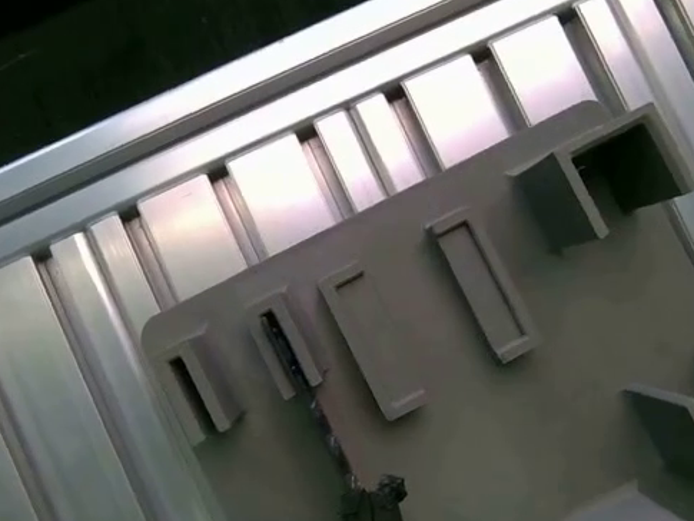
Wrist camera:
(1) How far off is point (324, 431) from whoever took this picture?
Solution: 21.3 cm
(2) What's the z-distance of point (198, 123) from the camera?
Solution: 22.9 cm
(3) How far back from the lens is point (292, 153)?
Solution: 22.9 cm
